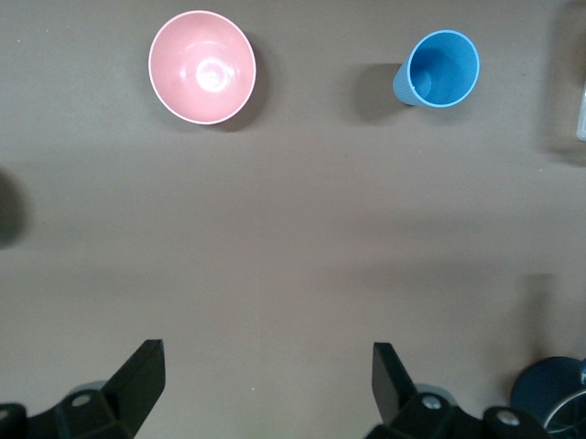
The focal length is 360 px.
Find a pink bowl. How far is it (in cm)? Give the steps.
Location: (202, 64)
Endpoints: (153, 42), (251, 92)
Size in pixels = √((251 − 153)² + (92 − 42)²) = 110 px
Actual size ≈ 13.5 cm
Distance from the camera = focal length × actual size ÷ size in pixels = 360 × 13.5 ÷ 110 = 44.2 cm
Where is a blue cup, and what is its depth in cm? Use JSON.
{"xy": [438, 75], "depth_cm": 47.9}
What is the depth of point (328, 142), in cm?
51.8
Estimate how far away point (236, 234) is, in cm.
54.5
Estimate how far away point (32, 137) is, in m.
0.512
